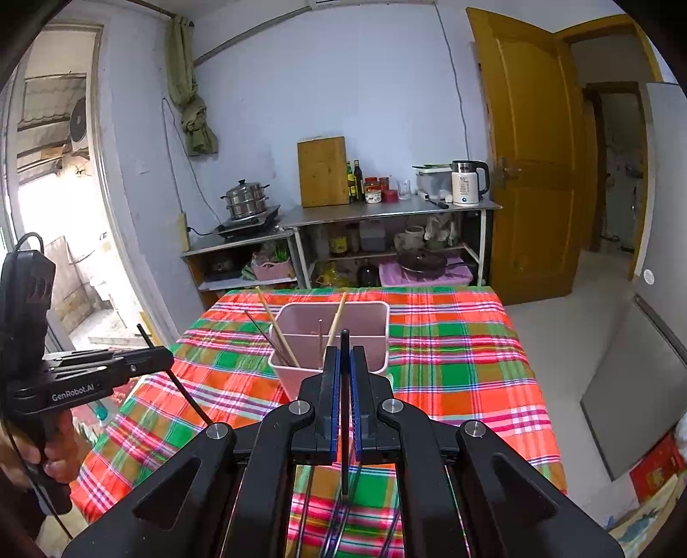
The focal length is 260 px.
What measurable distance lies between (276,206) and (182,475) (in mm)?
1680

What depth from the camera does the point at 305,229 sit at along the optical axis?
4.858ft

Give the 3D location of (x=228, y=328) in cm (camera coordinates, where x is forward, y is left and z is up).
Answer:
(57.4, 26.3, -9.4)

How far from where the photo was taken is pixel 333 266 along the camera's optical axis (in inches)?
68.67

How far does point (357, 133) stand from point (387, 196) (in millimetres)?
459

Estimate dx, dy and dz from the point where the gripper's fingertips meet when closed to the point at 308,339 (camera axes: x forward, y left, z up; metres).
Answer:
(0.203, 0.044, -0.029)

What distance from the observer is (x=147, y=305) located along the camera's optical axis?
1.202m

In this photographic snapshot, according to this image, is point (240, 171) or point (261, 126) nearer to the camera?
point (261, 126)

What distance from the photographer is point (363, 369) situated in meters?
0.100

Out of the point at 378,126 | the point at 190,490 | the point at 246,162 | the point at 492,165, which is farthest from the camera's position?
the point at 246,162

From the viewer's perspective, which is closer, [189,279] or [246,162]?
[189,279]

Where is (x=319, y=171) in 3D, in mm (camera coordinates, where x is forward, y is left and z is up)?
(1549, 139, 731)

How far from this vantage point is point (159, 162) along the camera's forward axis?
112.6 centimetres

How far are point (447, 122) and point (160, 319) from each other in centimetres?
214.0

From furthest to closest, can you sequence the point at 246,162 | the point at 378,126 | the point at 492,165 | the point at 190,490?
the point at 246,162 > the point at 378,126 > the point at 492,165 > the point at 190,490

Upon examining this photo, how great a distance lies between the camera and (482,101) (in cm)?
123.4

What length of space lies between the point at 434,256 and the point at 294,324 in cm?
124.7

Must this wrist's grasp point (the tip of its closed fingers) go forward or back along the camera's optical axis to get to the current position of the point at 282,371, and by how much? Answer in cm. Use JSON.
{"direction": "forward", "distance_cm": 17.8}

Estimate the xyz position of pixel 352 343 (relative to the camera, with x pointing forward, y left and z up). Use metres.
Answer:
(0.319, -0.014, -0.067)

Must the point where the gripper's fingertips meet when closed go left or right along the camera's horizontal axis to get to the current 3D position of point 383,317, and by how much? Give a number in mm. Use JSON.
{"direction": "right", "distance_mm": 54}

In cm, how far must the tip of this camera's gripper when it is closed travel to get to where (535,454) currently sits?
30.4

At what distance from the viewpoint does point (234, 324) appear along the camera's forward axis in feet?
1.925

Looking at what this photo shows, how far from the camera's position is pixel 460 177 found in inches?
44.70

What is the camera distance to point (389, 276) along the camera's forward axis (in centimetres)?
152.2

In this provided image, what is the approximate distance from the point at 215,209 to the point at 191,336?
1.428m

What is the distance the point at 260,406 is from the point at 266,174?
1614 mm

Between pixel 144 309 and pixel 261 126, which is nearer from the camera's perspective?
pixel 144 309
